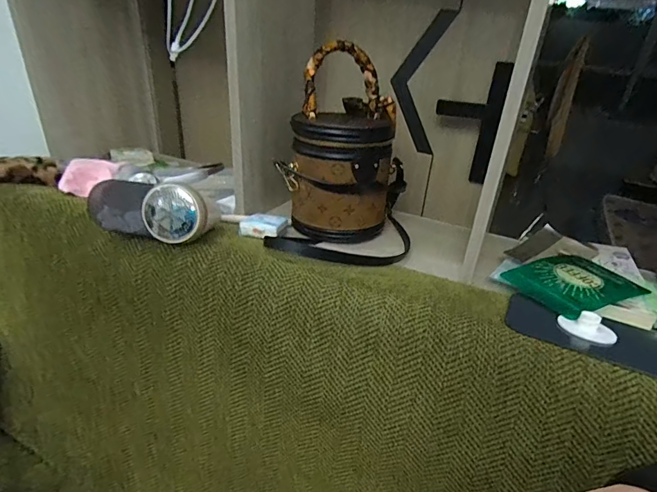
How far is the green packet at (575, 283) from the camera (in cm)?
53.3
